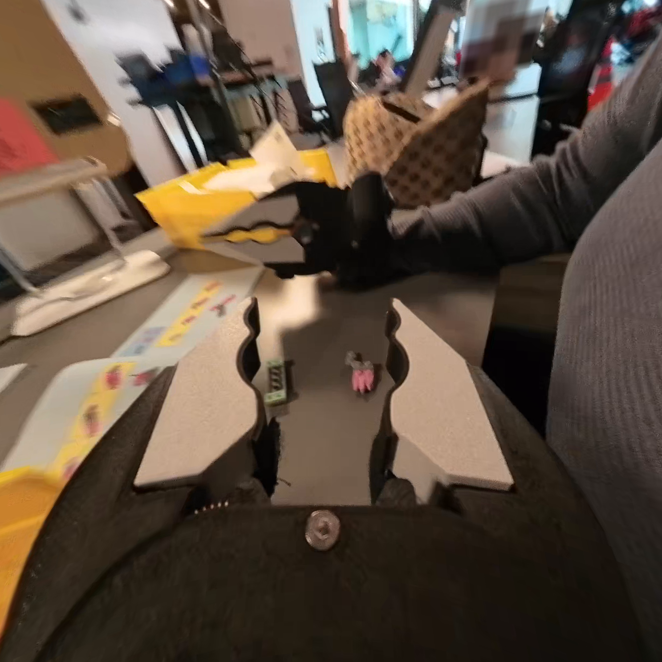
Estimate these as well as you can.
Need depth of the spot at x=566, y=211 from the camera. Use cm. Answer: Roughly 28.4 centimeters
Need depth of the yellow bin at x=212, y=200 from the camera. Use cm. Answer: Roughly 43.4 centimeters
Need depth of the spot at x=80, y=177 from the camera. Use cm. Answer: Roughly 42.0 centimeters
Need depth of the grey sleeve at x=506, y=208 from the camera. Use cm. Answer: Roughly 30.1 centimeters
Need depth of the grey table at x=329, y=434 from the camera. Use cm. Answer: Roughly 20.9 centimeters
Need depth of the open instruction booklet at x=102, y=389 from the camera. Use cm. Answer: Roughly 25.2 centimeters
